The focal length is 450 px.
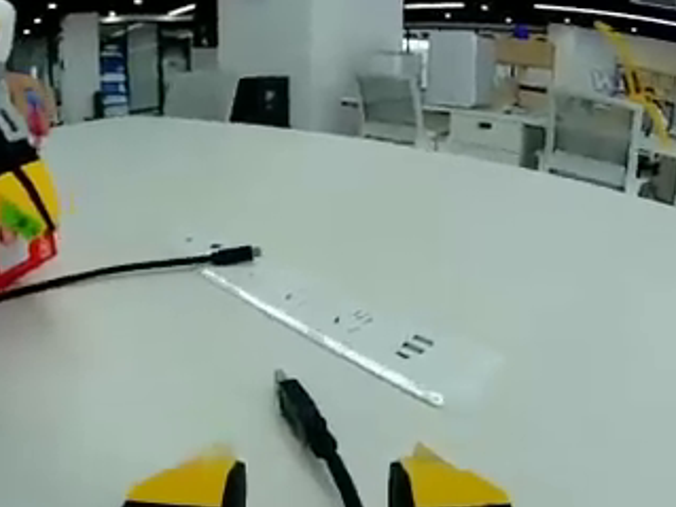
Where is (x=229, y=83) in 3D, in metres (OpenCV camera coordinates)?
(-0.395, -0.628, 1.538)

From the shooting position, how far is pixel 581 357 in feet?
0.765

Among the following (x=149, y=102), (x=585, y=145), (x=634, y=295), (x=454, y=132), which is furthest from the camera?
(x=149, y=102)

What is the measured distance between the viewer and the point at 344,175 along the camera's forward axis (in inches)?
25.29

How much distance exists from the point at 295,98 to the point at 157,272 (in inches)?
106.46

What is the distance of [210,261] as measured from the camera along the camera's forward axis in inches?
13.17

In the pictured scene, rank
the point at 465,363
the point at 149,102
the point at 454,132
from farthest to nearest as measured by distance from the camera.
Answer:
1. the point at 149,102
2. the point at 454,132
3. the point at 465,363

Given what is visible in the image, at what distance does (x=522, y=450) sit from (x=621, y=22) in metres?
7.017

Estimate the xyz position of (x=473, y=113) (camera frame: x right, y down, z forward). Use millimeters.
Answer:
(683, -691, 2086)

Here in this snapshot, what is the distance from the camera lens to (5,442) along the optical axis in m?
0.147

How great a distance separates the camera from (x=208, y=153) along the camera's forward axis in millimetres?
812

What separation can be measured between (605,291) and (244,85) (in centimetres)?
275.7

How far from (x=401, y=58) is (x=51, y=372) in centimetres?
247.3

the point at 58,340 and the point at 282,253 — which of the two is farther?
the point at 282,253

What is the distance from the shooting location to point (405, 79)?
2.240 metres

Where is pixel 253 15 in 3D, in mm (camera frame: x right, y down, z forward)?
(-591, -1706, 2851)

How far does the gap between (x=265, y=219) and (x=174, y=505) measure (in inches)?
15.14

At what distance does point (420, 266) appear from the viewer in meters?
0.352

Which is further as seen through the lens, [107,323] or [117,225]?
[117,225]

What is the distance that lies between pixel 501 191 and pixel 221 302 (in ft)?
1.465

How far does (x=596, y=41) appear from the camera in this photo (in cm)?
570.8

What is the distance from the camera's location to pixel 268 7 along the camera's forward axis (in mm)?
2732

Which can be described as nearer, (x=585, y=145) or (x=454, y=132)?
(x=585, y=145)
